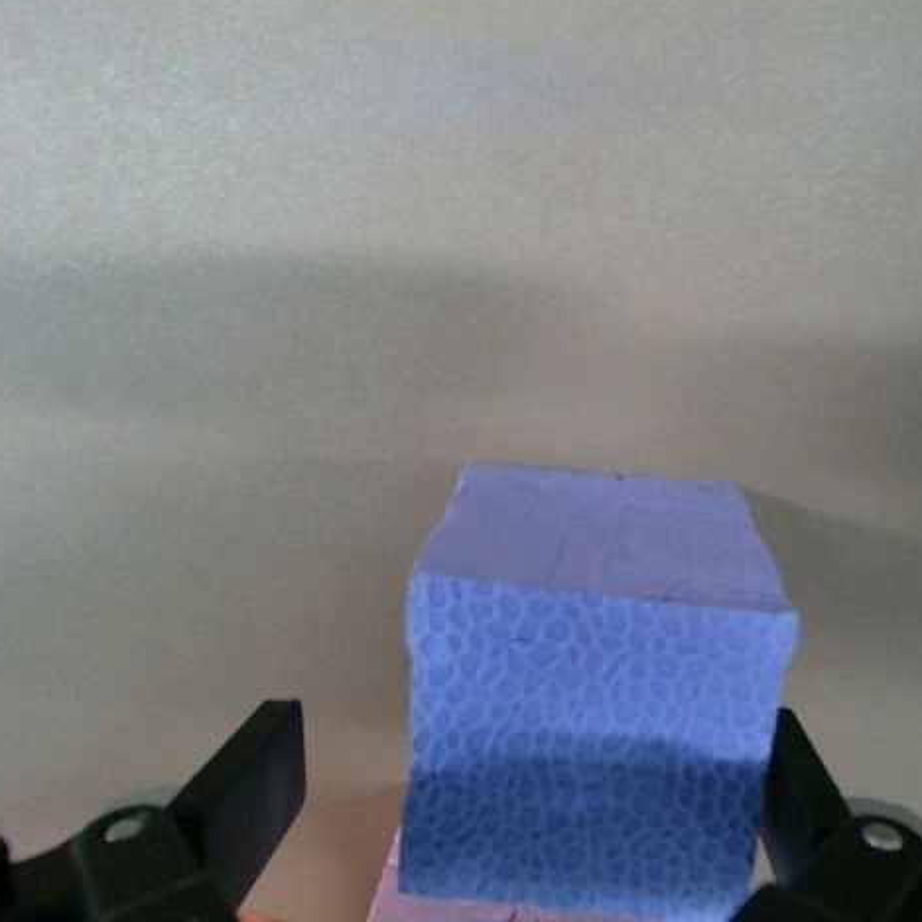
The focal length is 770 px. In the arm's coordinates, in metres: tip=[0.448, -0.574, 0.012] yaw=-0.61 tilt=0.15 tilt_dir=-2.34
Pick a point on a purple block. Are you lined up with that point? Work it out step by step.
Purple block: pixel (599, 694)
Spot straight below the gripper: (529, 746)
Offset right in the image ~ 0.015 m
Offset up in the image ~ 0.034 m
Image right, in the arm's axes = (cos(yaw), sin(yaw)) = (cos(-0.61), sin(-0.61)) = (0.820, -0.573)
Image up, in the arm's axes = (-sin(yaw), cos(yaw)) = (0.573, 0.820)
Move = offset right * image right + offset up * image up = 0.015 * (0.820, -0.573) + 0.034 * (0.573, 0.820) = (0.032, 0.019) m
Target = tip + move = (0.448, -0.574) + (0.032, 0.019) = (0.480, -0.555) m
Length of the move = sqrt(0.032**2 + 0.019**2) = 0.037 m
Lined up (within 0.02 m)? 0.037 >= 0.02, so no
